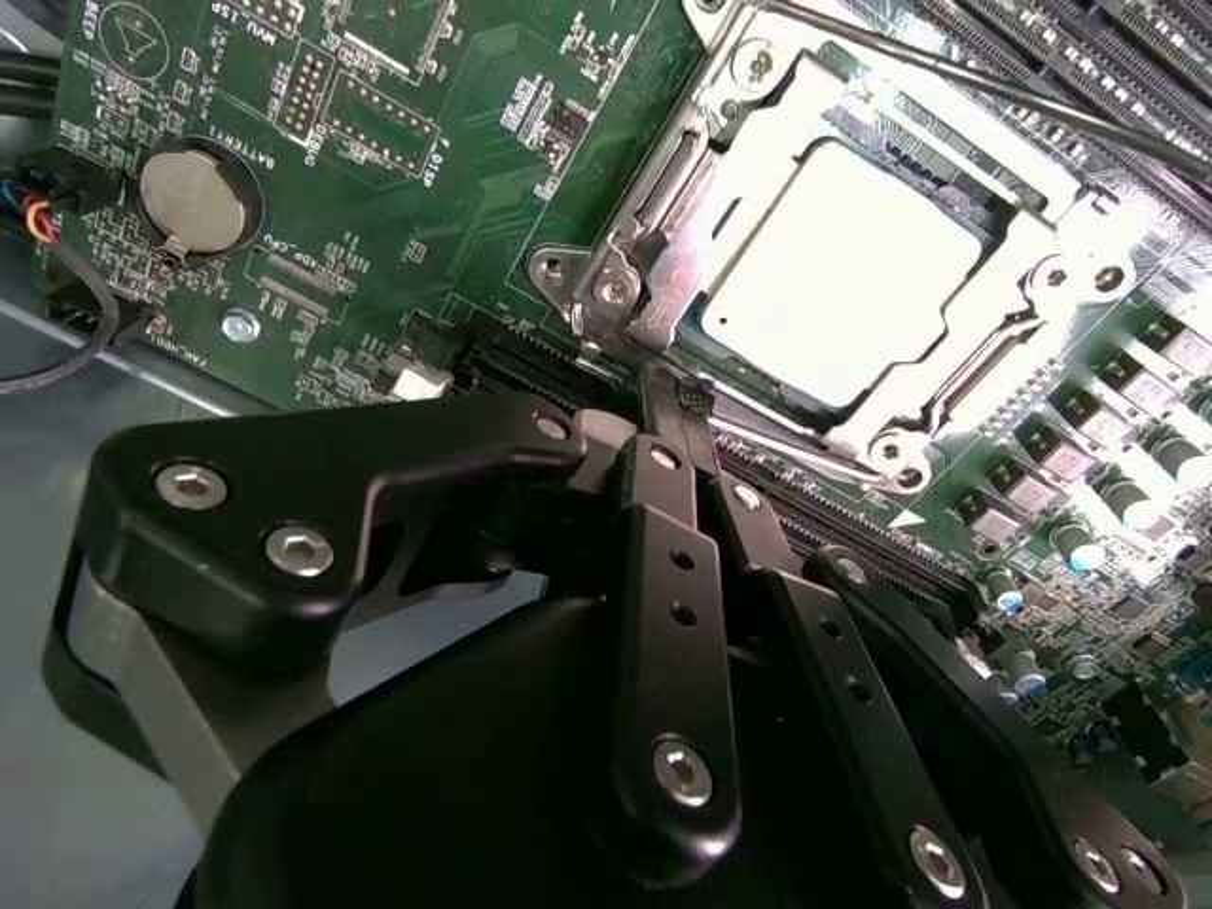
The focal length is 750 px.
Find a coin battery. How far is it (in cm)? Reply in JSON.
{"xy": [196, 199], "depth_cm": 14.2}
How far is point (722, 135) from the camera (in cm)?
13.2
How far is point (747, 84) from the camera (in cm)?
12.6
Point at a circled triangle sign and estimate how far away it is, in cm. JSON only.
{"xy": [129, 33], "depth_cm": 13.3}
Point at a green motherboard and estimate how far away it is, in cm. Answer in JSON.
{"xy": [379, 228], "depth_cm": 14.9}
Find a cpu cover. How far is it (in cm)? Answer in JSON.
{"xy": [1038, 267], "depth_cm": 13.9}
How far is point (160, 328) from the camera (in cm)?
16.4
